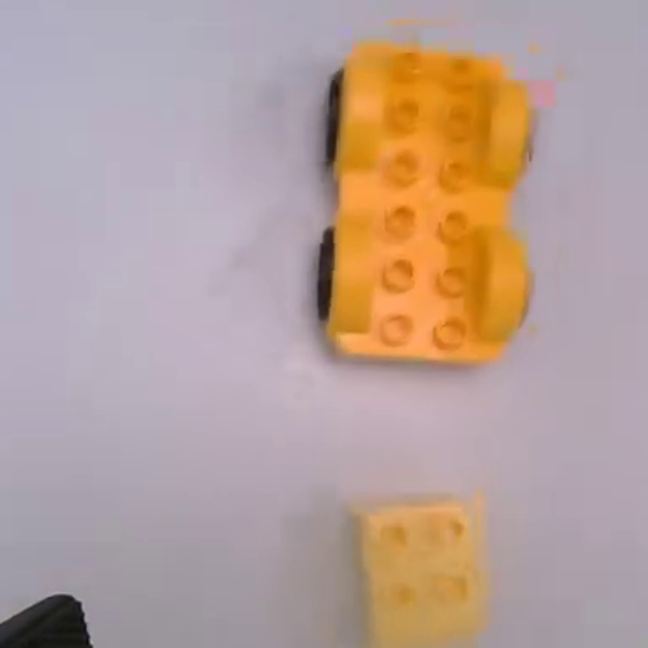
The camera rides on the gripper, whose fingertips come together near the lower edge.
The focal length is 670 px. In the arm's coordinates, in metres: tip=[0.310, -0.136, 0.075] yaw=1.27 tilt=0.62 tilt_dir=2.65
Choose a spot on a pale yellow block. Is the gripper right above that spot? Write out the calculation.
Pale yellow block: pixel (422, 577)
Spot straight below the gripper: (367, 558)
Offset right in the picture ≈ 0.015 m
Offset up in the picture ≈ -0.006 m
Picture right, in the arm's axes = (cos(yaw), sin(yaw)) = (cos(1.27), sin(1.27)) = (0.296, 0.955)
Picture up, in the arm's axes = (-sin(yaw), cos(yaw)) = (-0.955, 0.296)
Move = offset right × picture right + offset up × picture up = 0.015 × (0.296, 0.955) + (-0.006) × (-0.955, 0.296) = (0.010, 0.013) m
New position = tip + move = (0.310, -0.136) + (0.010, 0.013) = (0.320, -0.123) m
Length of the move = √(0.010² + 0.013²) = 0.016 m
Lined up (within 0.02 m)? 0.016 < 0.02, so yes
